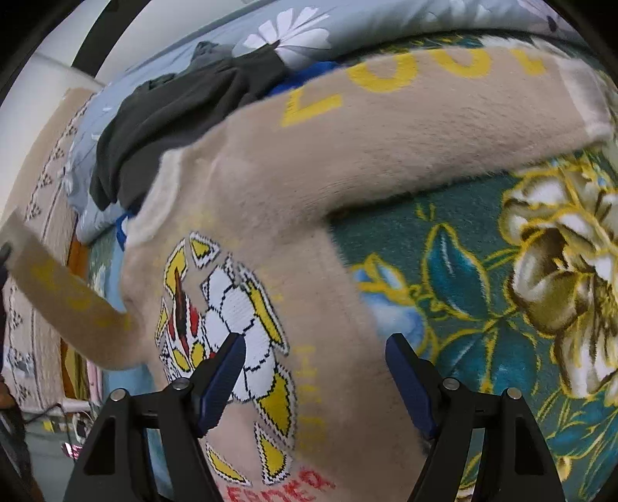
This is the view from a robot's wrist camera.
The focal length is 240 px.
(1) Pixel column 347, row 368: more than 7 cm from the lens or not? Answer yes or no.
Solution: yes
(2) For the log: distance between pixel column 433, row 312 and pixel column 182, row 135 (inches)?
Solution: 11.7 in
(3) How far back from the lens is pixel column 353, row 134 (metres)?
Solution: 0.142 m
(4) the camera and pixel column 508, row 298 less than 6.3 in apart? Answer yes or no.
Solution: yes
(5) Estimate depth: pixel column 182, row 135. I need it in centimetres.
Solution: 21.1 cm
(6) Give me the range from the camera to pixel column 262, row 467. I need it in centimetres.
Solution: 13.8 cm
